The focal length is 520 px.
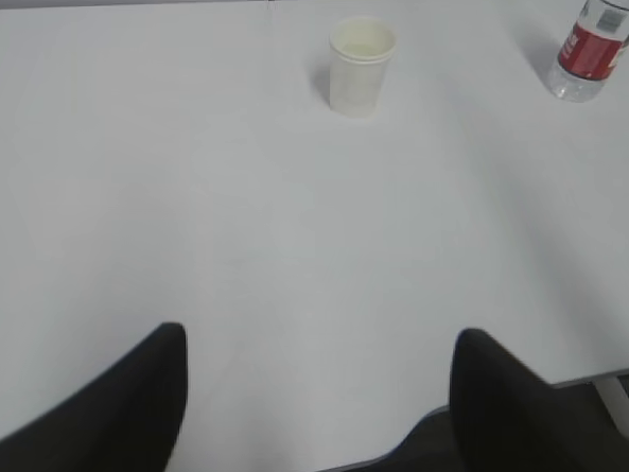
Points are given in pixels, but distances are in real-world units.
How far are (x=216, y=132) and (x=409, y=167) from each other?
0.656 ft

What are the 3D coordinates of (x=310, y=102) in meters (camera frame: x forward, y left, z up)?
(0.572, 0.005, 0.148)

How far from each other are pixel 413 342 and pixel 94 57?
47.3 cm

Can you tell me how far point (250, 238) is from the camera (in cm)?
45.3

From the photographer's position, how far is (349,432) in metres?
0.361

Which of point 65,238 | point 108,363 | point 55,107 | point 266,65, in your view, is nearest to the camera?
point 108,363

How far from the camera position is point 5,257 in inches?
16.80

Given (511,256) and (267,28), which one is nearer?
(511,256)

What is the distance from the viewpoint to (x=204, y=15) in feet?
2.171

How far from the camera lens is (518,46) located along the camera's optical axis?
2.176ft

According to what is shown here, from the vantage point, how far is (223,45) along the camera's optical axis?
62.6 cm

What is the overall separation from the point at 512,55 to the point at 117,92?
476 mm

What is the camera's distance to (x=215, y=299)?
1.362 ft

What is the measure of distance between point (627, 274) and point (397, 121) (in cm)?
26.1

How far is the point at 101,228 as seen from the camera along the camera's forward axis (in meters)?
0.449

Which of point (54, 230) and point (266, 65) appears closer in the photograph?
point (54, 230)

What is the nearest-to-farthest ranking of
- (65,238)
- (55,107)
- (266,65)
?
(65,238) → (55,107) → (266,65)

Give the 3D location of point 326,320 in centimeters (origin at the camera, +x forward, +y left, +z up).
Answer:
(41.0, -0.9, -6.6)

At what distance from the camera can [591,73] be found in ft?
1.861

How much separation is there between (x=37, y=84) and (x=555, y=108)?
1.875 ft

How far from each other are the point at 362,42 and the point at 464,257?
0.851 feet

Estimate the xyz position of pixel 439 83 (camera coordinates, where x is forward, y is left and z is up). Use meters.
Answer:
(0.607, -0.147, 0.179)
